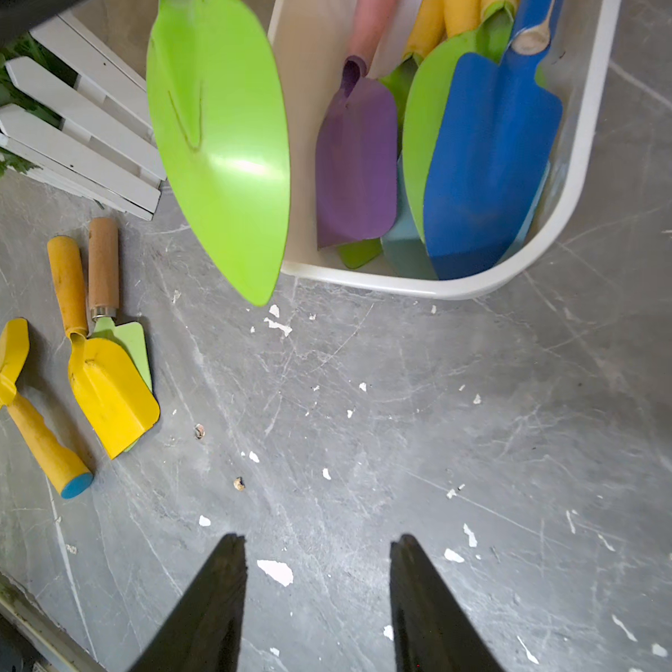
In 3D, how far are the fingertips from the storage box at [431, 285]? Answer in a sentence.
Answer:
The straight-line distance between the gripper tips and the storage box at [431, 285] is 10.9 centimeters.
